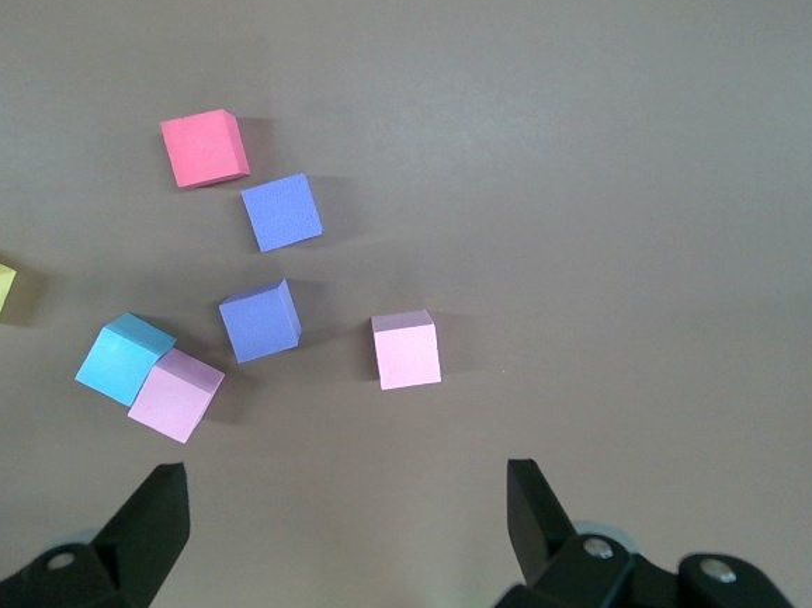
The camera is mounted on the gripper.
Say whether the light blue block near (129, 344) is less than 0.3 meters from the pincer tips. no
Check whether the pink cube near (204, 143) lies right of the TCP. no
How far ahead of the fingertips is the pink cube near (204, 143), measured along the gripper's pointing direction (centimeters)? The pink cube near (204, 143) is 35.2 centimeters ahead.
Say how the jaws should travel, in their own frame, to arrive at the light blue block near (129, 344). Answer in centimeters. The gripper should go 23.1 centimeters left, 5.1 centimeters down and 35.8 centimeters forward.
